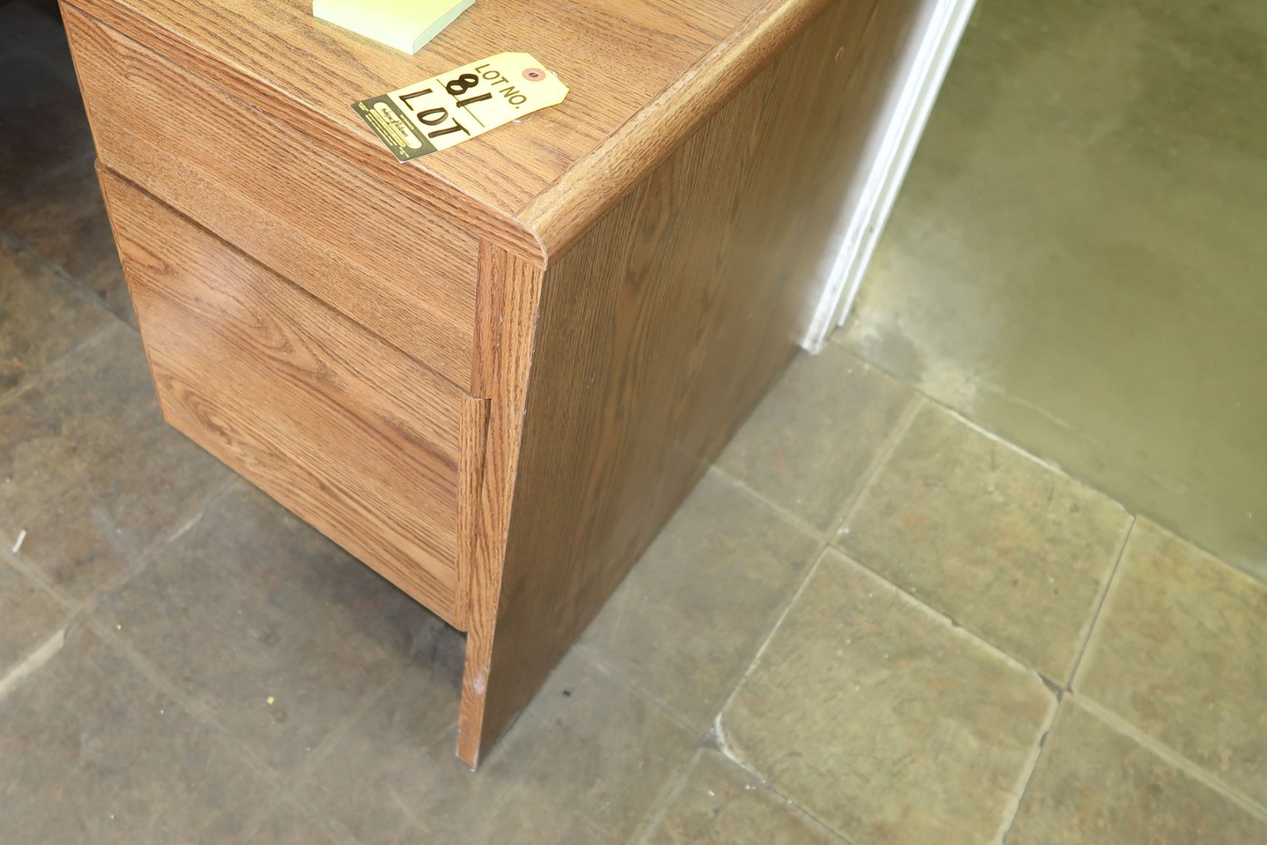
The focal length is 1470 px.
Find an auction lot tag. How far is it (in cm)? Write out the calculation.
Position in the image: (460, 103)
Edges: (372, 129), (556, 78)
Span in pixels = sqrt((556 - 372)**2 + (129 - 78)**2) = 191 px
Actual span ~ 11.8 cm
Distance = focal length * actual span / span in pixels = 1470 * 11.8 / 191 = 90.8 cm
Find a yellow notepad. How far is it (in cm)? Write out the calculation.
Position in the image: (393, 4)
Edges: (315, 2), (471, 5)
Span in pixels = sqrt((471 - 315)**2 + (5 - 2)**2) = 156 px
Actual span ~ 10.2 cm
Distance = focal length * actual span / span in pixels = 1470 * 10.2 / 156 = 96.1 cm
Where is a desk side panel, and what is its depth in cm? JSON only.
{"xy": [673, 332], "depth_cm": 114.2}
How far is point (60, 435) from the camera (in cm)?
152.5
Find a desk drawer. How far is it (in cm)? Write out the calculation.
Position in the image: (302, 396)
Edges: (101, 178), (460, 622)
Span in pixels = sqrt((460 - 101)**2 + (622 - 178)**2) = 571 px
Actual span ~ 46.5 cm
Distance = focal length * actual span / span in pixels = 1470 * 46.5 / 571 = 119.7 cm
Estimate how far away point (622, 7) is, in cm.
99.9
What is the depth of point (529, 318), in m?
0.900
